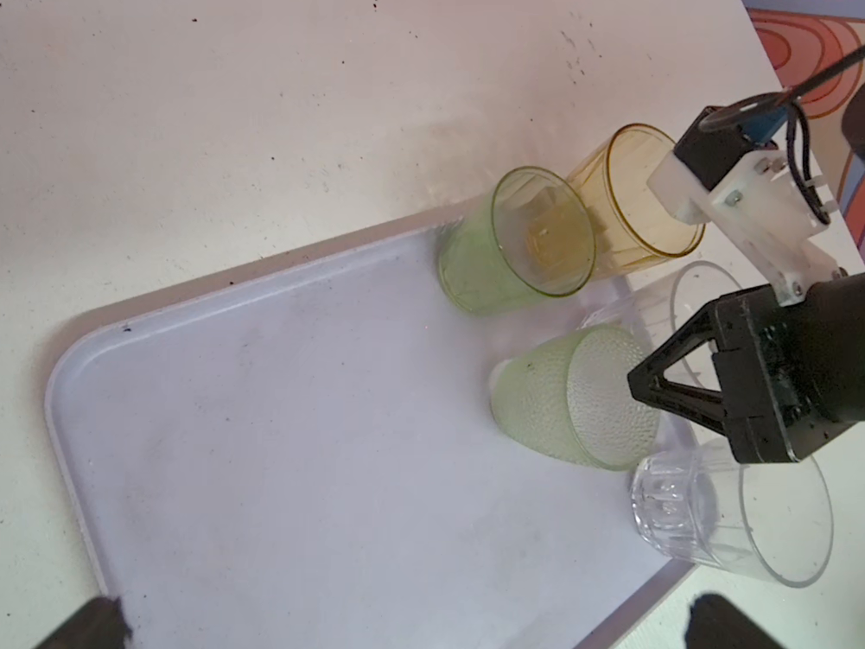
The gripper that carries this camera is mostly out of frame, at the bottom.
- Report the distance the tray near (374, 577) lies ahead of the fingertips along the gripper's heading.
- 15.7 centimetres.
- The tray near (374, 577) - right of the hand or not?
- No.
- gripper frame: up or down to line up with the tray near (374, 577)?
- Down.
